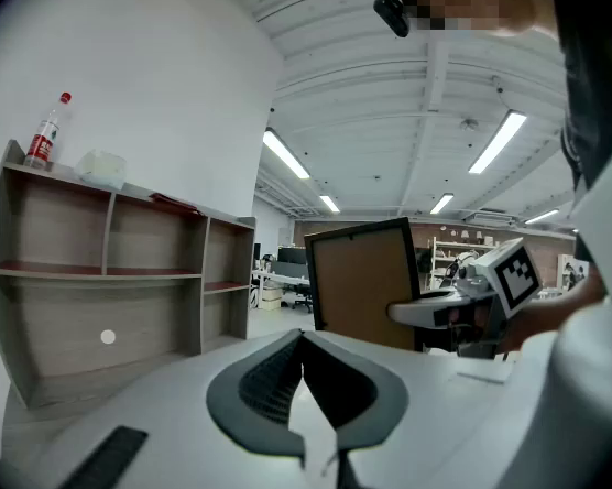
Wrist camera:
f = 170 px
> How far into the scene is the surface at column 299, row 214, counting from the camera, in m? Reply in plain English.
It's about 4.89 meters away.
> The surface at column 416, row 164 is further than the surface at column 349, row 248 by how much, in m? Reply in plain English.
2.18 meters.
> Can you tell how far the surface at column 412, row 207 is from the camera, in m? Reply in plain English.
Roughly 4.46 meters from the viewpoint.
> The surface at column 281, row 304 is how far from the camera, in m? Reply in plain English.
Close to 3.58 meters.
